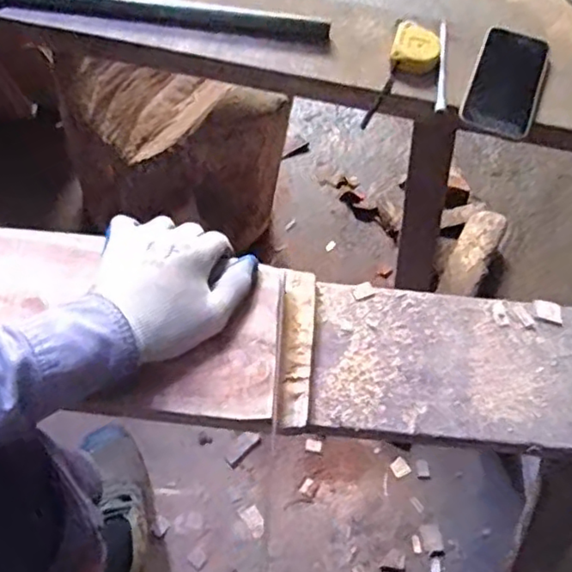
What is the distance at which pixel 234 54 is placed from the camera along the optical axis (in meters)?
0.681

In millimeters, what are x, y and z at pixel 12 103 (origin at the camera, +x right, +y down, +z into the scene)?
(-581, -387, 1264)

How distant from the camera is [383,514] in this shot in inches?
34.98

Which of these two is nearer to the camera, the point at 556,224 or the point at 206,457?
the point at 206,457

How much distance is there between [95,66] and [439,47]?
0.468 m

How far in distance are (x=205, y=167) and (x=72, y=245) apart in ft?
1.310

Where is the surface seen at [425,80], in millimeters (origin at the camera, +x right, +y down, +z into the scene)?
(157, -231, 670)

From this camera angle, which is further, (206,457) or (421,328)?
(206,457)

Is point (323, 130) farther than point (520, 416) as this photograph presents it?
Yes

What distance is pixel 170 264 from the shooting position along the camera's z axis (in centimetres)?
44.2

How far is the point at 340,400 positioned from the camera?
0.475 metres

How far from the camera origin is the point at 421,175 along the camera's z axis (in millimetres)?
782

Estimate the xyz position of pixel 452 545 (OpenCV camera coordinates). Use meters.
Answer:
(0.246, 0.385, 0.881)

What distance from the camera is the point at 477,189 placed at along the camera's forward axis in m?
1.233

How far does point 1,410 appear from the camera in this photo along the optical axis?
1.137 ft

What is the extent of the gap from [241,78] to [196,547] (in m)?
0.635

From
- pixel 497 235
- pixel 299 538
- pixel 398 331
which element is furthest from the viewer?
pixel 497 235

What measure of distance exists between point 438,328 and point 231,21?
0.437m

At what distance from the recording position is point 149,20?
703 mm

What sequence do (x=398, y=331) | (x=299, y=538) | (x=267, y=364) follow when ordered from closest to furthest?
1. (x=267, y=364)
2. (x=398, y=331)
3. (x=299, y=538)

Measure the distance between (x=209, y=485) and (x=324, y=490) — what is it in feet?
0.565

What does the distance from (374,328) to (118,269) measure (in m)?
0.218

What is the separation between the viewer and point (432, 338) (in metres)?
0.510
